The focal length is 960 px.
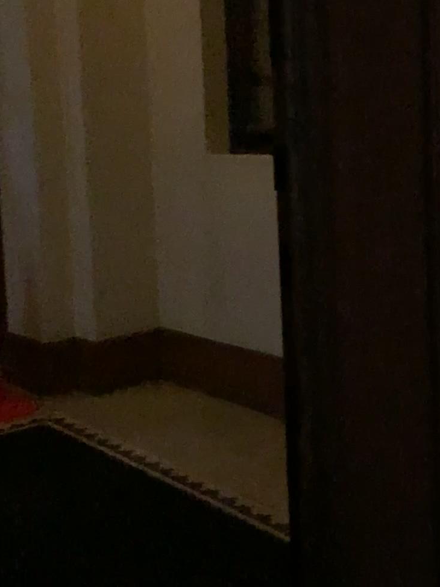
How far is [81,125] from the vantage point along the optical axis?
3860mm

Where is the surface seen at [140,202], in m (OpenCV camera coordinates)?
(-0.34, -0.38, 4.01)

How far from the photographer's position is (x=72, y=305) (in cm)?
402

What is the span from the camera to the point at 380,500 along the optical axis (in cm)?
101

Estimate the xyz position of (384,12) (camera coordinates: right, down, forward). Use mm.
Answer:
(163, -278, 925)

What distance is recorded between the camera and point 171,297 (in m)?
4.13

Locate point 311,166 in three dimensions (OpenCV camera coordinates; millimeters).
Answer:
(83, -114, 852)

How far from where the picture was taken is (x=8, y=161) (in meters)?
3.99

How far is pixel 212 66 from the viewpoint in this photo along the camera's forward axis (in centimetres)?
371

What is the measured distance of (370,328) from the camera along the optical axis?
0.96 meters

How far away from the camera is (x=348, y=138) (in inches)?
35.1

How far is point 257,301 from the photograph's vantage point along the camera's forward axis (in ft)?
11.9
